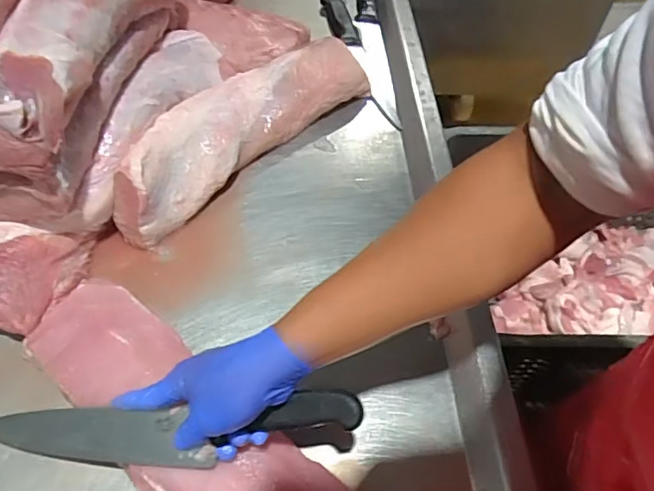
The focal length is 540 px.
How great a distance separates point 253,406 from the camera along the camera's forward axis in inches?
15.74

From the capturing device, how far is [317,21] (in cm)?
87.6

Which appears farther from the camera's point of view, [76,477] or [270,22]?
[270,22]

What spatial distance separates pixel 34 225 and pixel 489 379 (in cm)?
49.5

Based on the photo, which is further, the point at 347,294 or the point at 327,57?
the point at 327,57

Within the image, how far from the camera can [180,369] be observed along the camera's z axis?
0.44 m

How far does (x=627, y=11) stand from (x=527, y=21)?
2.983 feet

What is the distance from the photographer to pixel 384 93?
0.77 meters

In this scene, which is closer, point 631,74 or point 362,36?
point 631,74

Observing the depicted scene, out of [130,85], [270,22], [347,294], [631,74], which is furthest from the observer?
[270,22]

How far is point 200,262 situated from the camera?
0.62m

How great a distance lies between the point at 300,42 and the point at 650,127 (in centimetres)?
59.7

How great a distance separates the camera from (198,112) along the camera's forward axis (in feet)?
2.17

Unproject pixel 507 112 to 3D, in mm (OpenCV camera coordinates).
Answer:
(584, -431, 1780)

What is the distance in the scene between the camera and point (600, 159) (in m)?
0.30

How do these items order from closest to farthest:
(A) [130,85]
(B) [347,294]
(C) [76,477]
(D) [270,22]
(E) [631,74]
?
(E) [631,74] < (B) [347,294] < (C) [76,477] < (A) [130,85] < (D) [270,22]

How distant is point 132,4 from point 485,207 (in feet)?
1.60

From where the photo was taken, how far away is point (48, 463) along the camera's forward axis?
489 millimetres

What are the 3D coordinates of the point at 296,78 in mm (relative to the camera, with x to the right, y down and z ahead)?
(-41, -222, 710)

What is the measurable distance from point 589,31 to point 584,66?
58.16 inches

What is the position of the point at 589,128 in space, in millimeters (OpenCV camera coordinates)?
(145, -65, 306)

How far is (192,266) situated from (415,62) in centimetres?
44.7

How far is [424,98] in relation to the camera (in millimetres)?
759
